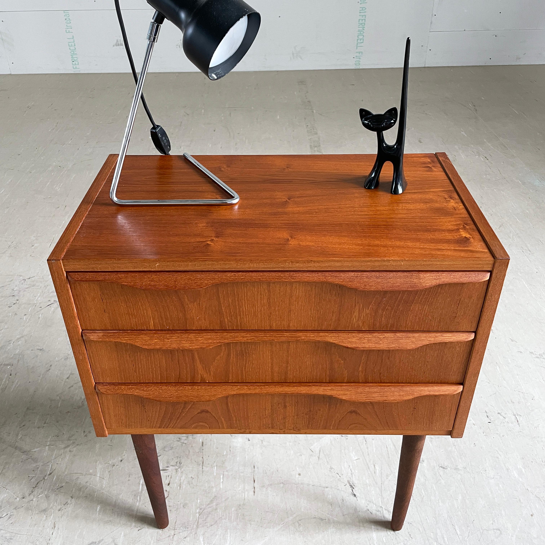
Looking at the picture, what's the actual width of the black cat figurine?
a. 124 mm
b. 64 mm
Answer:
b
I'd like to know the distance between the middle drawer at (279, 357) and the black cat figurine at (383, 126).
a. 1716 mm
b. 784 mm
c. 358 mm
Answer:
c
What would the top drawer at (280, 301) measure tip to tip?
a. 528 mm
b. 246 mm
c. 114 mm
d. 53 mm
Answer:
a
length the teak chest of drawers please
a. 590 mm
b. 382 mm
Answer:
a
